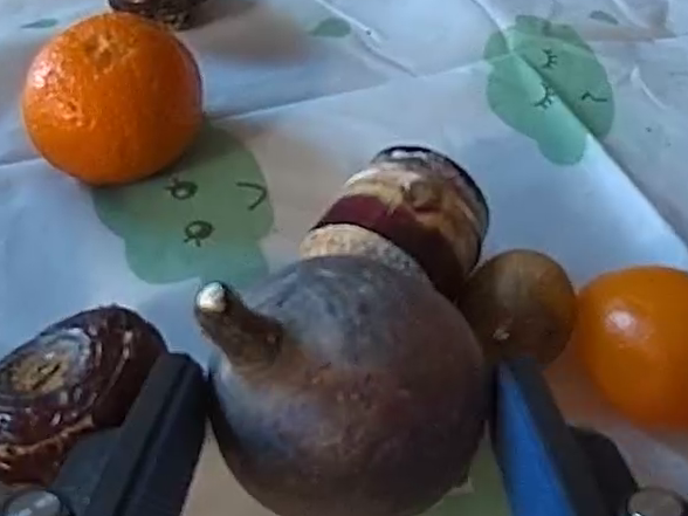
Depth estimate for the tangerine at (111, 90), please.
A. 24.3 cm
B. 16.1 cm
B. 16.1 cm
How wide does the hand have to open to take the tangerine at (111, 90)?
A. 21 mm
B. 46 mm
B. 46 mm
